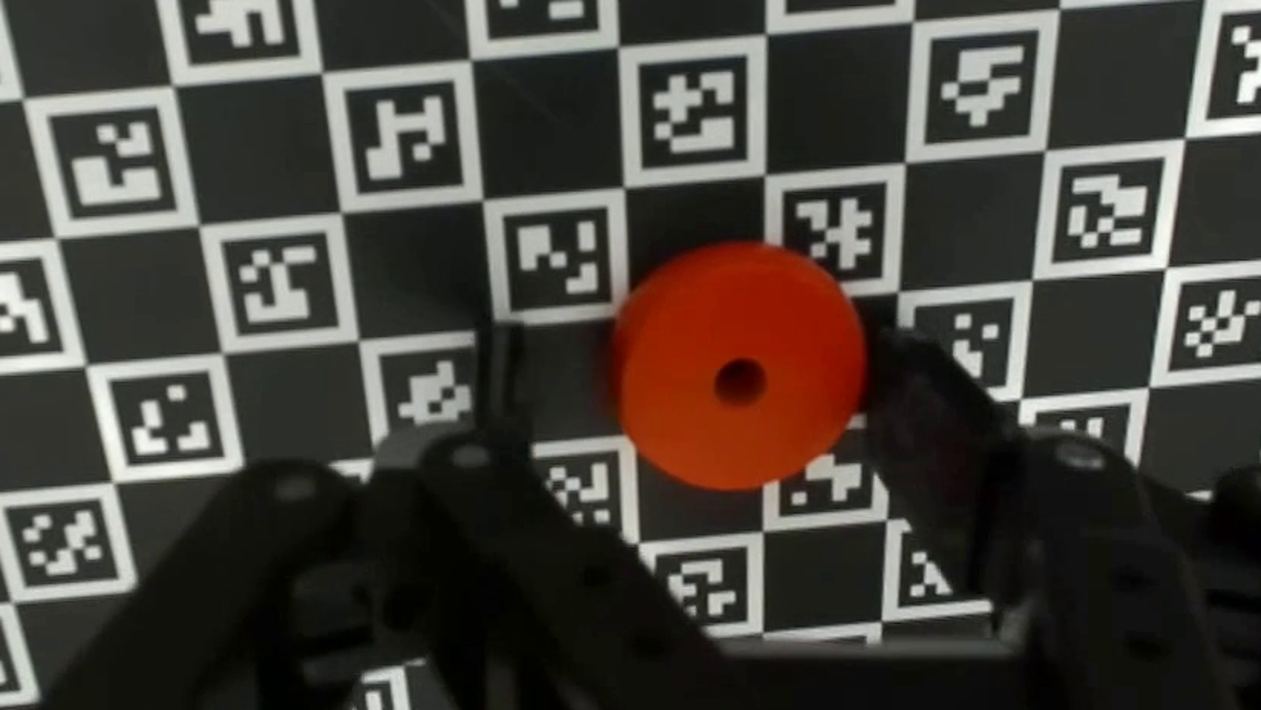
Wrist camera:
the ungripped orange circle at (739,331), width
36 millimetres
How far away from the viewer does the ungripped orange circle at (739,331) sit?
156 millimetres
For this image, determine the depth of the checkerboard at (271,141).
154 millimetres
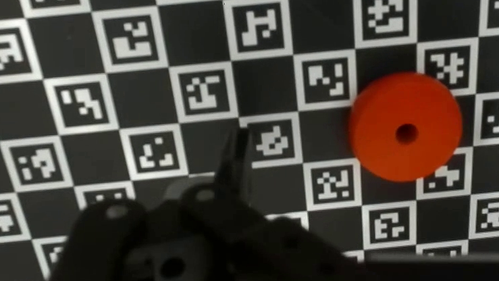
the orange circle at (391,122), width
37 millimetres
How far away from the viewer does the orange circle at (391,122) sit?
158 millimetres
